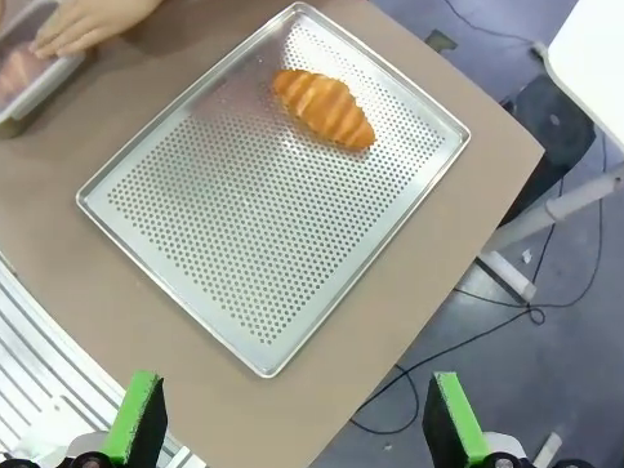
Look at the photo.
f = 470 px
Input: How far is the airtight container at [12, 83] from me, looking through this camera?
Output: About 19.5 inches
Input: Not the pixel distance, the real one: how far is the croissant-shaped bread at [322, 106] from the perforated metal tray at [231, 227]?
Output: About 6.9 inches
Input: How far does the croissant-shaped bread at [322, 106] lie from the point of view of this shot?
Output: About 20.9 inches
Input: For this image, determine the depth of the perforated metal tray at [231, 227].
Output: About 20.6 inches
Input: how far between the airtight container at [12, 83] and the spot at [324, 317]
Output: About 19.4 inches
